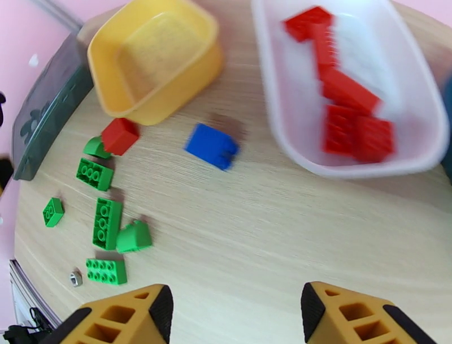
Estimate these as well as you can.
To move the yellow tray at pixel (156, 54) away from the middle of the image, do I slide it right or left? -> left
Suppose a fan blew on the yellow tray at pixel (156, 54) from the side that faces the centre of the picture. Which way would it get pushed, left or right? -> left
